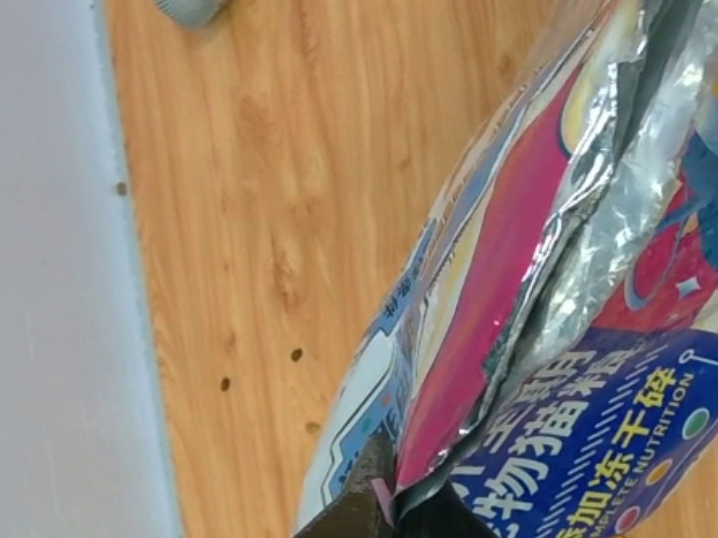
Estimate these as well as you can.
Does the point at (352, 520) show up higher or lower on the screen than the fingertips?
lower
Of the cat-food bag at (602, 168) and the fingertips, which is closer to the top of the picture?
the cat-food bag at (602, 168)
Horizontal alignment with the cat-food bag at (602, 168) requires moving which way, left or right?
right
